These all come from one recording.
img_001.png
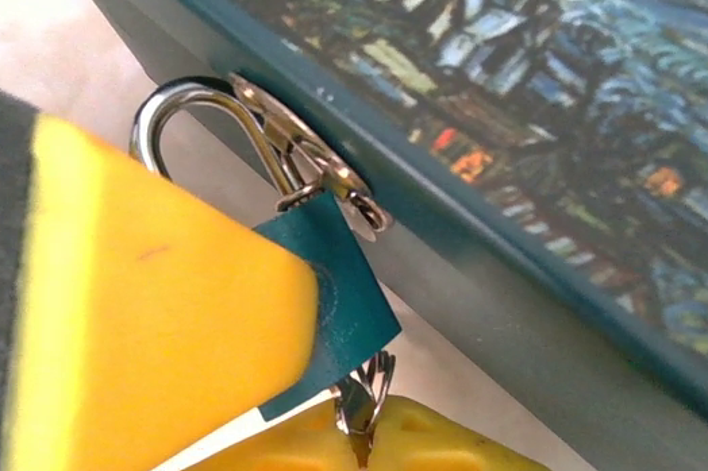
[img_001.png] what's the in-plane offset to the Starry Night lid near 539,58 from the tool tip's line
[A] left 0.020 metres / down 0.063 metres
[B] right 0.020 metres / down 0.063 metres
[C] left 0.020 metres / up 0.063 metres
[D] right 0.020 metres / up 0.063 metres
D
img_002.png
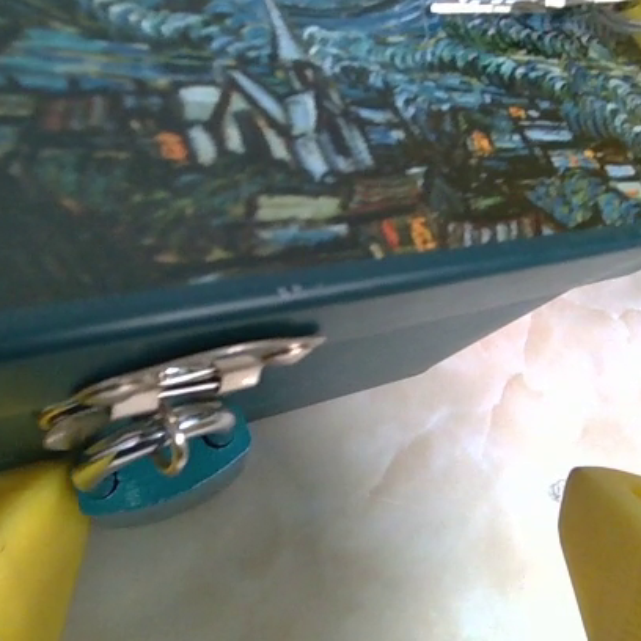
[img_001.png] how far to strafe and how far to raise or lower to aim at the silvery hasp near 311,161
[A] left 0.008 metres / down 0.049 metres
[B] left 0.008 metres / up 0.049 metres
B
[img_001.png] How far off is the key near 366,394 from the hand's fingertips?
0.013 metres.
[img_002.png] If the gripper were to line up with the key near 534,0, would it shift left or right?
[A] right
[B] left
A
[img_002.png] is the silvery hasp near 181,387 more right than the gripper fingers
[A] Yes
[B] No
B
